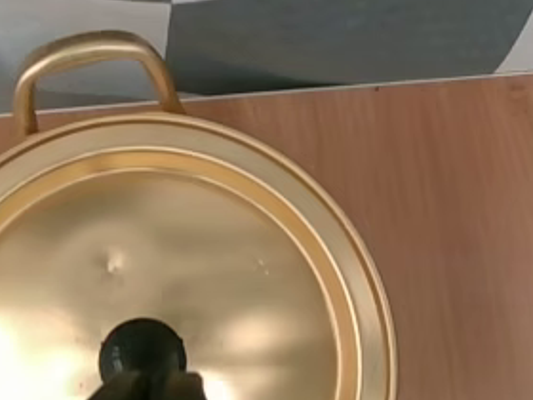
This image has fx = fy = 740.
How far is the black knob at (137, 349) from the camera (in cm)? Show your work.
Real size ≈ 2.6 cm
Edge pixels: (99, 351), (183, 347)
Size in the image = √((183 − 99)² + (351 − 347)²) = 84 px
Distance = focal length × real size / size in the image = 740 × 2.6 / 84 = 22.9 cm
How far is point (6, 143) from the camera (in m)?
0.33
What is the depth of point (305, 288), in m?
0.26
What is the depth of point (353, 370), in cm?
25.8
